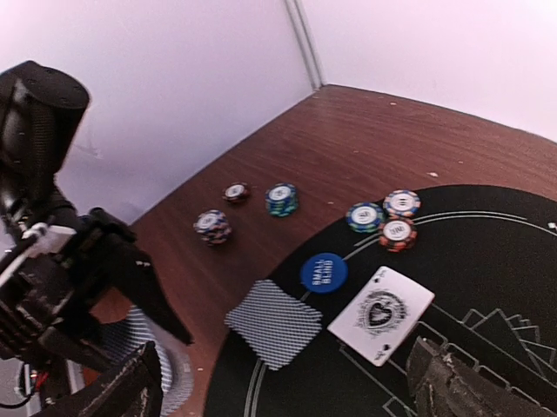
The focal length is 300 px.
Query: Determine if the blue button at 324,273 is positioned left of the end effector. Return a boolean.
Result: False
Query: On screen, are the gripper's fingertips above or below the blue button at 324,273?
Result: Below
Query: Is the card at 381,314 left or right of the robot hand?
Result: Right
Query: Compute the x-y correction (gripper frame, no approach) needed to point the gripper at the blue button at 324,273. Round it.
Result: Right 4 cm; down 10 cm
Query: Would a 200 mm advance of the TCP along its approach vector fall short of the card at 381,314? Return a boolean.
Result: False
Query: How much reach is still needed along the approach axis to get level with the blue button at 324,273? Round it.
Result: ~18 cm
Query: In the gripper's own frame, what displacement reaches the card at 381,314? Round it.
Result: Right 9 cm; down 10 cm; forward 12 cm
